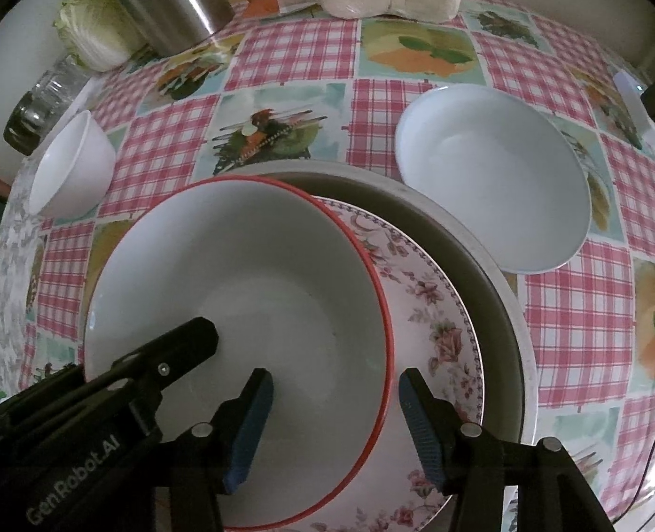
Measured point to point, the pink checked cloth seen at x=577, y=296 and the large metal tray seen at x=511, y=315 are 4.4 in apart.
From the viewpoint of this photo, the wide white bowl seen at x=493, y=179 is 5.8 in away.
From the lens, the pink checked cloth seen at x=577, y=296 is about 5.7 in away.
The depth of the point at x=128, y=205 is 8.5 in.
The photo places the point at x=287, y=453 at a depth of 4.0 in.
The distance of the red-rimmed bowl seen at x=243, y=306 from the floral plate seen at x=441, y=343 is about 3.5 in.
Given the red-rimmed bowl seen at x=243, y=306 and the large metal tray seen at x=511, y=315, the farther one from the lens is the red-rimmed bowl.
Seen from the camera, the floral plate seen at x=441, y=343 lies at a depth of 4.5 in.
